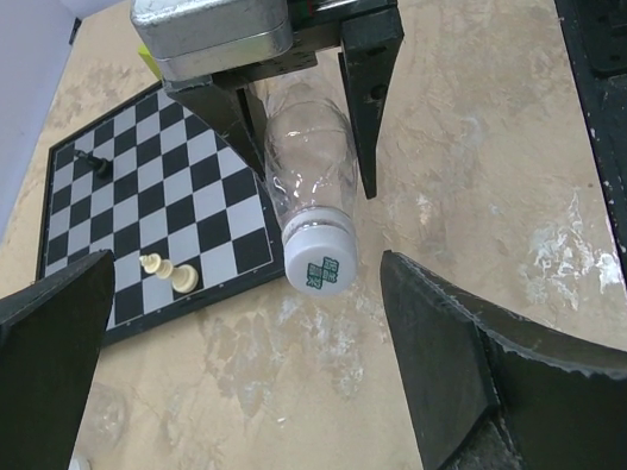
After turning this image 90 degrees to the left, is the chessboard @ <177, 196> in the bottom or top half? Bottom
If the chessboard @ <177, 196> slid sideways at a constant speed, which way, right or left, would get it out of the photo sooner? Left
